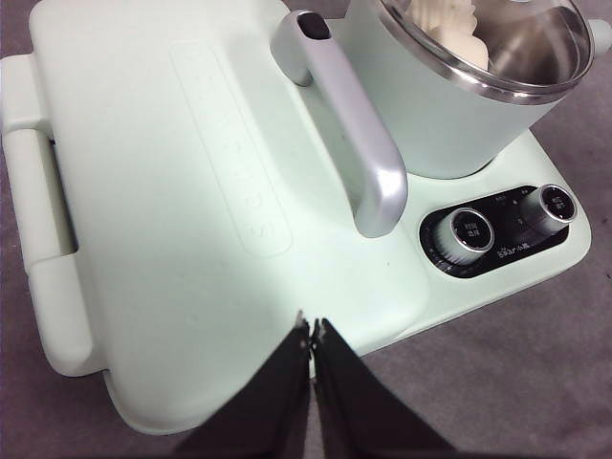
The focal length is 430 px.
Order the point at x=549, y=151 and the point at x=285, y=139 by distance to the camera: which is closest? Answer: the point at x=285, y=139
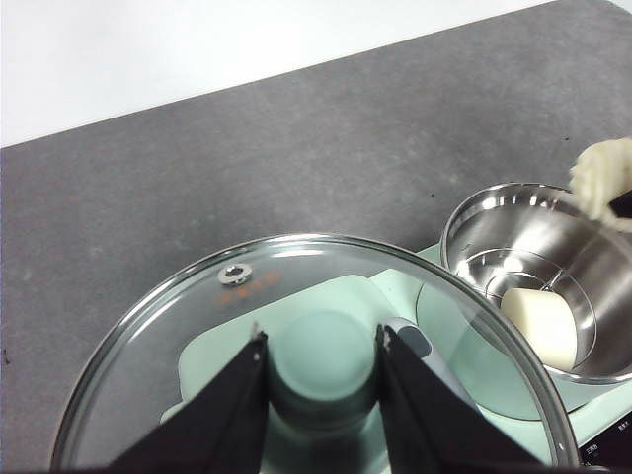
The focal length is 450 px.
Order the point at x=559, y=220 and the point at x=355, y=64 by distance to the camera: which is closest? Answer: the point at x=559, y=220
